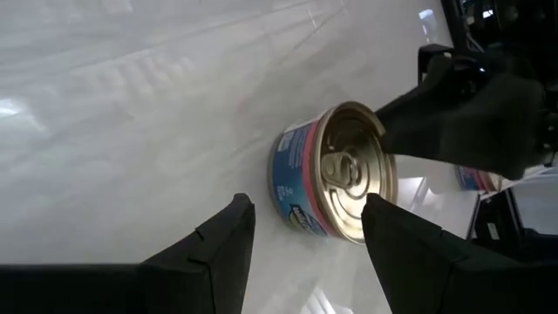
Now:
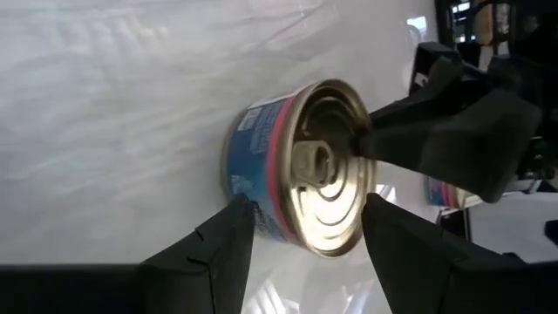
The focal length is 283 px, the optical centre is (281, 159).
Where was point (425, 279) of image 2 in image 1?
on the gripper
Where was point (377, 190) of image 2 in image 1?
[405, 184]
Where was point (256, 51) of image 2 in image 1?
[279, 70]
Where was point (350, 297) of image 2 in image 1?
hidden
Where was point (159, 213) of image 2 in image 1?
hidden
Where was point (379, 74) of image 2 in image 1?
[395, 70]
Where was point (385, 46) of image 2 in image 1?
[398, 43]
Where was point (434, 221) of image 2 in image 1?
[473, 207]
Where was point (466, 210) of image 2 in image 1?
[509, 191]
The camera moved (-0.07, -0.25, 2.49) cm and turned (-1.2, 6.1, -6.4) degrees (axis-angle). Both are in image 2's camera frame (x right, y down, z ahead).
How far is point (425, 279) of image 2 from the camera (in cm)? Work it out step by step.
Match in image 1: it moves with the camera, so can't triangulate
Estimated depth ≈ 6.6 cm
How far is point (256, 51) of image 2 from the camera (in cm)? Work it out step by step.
Match in image 1: (279, 70)
Lens distortion: small
With the camera's turn undone = (279, 70) rotated by (1.2, -6.1, 6.4) degrees = (259, 62)
Parallax in y = 62 - 51 = 11 px
Pixels from centre = 62 - 159 = -97 px
Depth = (focal length · move down - pixels from centre · move ahead) / parallax = (283 · (-0.25) - (-97) · 2.49) / 11 = (-70.75 - (-241.53)) / 11 = 170.78 / 11 = 15.5 cm
